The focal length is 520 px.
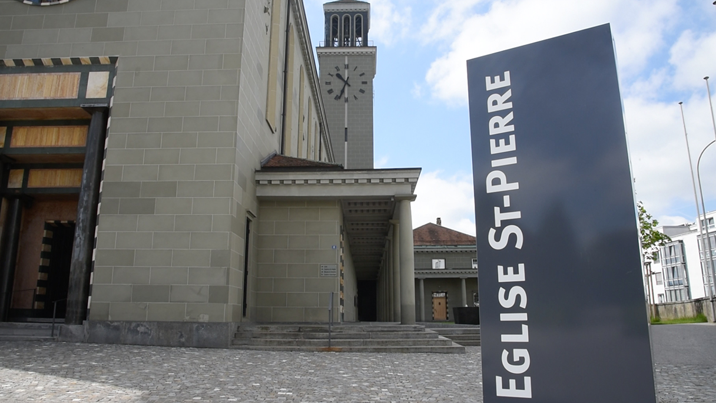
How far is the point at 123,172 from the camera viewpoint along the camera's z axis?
42.7 ft

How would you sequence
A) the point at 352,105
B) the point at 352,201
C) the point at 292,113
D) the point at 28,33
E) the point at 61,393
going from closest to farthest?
the point at 61,393
the point at 28,33
the point at 352,201
the point at 292,113
the point at 352,105

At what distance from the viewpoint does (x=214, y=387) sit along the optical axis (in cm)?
653

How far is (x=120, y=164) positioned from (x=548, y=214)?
479 inches

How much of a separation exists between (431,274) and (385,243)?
2419 centimetres

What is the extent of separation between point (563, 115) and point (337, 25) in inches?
2010

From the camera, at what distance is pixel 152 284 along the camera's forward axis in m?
12.4

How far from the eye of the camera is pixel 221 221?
12650 millimetres

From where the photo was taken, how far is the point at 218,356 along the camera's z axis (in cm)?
987

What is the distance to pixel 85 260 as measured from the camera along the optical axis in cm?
1259

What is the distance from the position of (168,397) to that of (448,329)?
35.6 feet

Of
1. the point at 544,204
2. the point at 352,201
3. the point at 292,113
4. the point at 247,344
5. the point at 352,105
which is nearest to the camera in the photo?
the point at 544,204

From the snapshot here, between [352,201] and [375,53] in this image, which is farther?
[375,53]

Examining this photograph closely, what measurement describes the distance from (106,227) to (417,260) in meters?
40.5

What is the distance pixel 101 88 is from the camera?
13.5 meters

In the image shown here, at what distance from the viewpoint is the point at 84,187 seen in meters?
13.0

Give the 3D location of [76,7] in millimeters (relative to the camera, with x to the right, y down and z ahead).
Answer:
(-7664, -5261, 14007)

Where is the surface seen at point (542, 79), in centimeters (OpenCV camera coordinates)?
(126, -83, 355)

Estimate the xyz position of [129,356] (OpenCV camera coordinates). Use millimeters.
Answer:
(-4166, 2814, 9435)

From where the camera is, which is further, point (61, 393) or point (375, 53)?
point (375, 53)

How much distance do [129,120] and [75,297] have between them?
14.9 ft

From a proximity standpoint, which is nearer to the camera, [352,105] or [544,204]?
[544,204]

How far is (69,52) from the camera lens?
13.7 m
